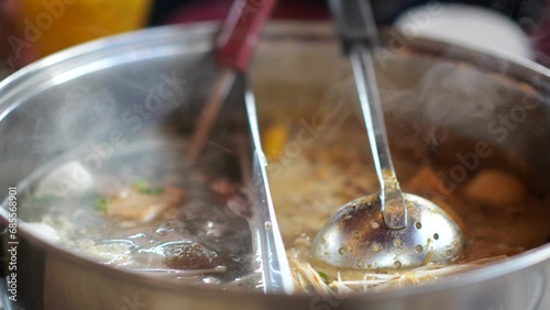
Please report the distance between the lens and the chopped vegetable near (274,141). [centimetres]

Close to 69.2 centimeters.

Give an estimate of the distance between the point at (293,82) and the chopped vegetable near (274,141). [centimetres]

I get 6.3 centimeters.

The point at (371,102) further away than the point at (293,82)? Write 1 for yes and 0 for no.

0

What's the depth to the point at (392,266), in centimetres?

I'd say 53.7 centimeters.

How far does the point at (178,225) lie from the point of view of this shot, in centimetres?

Close to 57.5 centimeters.

